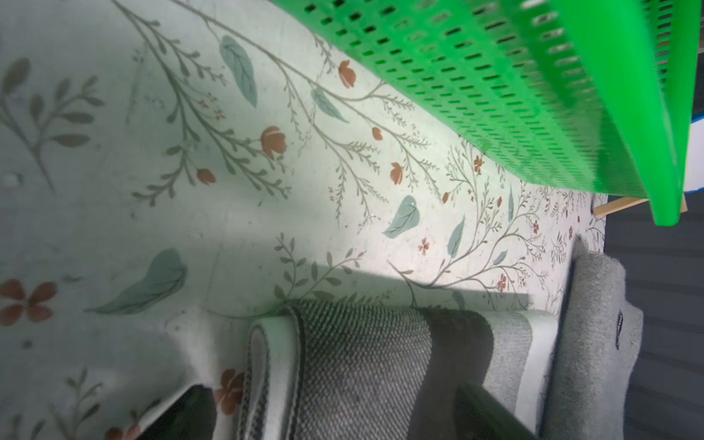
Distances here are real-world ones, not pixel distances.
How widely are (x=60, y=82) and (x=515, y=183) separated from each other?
1.002 feet

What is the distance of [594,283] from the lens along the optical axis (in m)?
0.379

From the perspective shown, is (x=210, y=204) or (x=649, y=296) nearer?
(x=210, y=204)

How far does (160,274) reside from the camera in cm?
9.1

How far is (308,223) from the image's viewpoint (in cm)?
12.9

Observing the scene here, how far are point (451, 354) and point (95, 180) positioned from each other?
16.7 cm

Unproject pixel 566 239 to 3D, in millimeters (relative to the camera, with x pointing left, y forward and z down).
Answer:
(-269, 391, 24)

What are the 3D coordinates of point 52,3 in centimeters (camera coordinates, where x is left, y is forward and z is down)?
(8.0, 7.4, -5.4)

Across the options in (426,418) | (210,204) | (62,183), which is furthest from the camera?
(426,418)

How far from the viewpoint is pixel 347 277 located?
0.478 feet

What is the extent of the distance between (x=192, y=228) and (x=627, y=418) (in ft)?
2.476

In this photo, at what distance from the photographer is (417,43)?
4.29 inches

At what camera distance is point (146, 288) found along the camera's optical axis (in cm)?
8.8

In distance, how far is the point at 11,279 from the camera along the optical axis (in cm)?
6.8

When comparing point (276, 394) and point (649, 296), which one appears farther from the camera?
point (649, 296)

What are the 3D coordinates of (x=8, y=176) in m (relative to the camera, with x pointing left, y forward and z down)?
(0.088, 0.068, -0.010)

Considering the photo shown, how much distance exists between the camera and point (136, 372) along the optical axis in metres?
0.086

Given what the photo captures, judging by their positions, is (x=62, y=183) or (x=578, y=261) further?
(x=578, y=261)

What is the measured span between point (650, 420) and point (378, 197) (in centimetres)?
67.7

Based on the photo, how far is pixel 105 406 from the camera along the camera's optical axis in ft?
0.265

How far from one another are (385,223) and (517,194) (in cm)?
18.2

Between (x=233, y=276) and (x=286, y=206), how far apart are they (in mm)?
34

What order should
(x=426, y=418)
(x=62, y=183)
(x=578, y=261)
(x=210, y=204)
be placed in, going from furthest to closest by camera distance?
1. (x=578, y=261)
2. (x=426, y=418)
3. (x=210, y=204)
4. (x=62, y=183)
